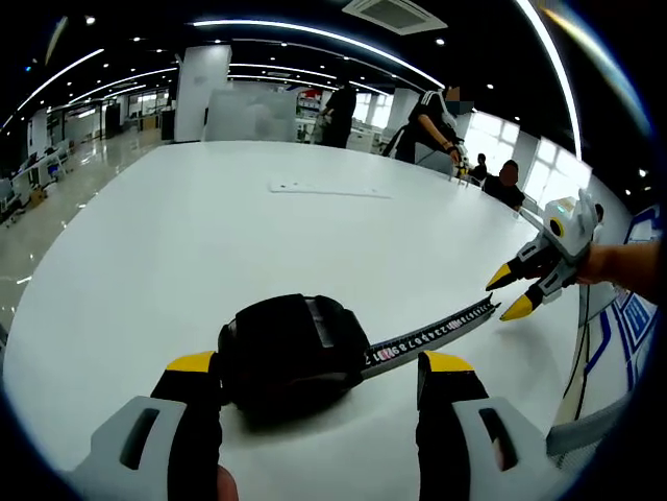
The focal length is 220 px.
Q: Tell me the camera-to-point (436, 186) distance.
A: 85.8cm
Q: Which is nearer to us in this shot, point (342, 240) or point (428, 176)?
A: point (342, 240)
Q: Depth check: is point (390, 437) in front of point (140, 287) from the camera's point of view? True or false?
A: true
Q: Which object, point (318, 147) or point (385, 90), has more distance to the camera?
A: point (385, 90)
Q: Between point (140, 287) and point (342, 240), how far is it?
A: 27.2cm
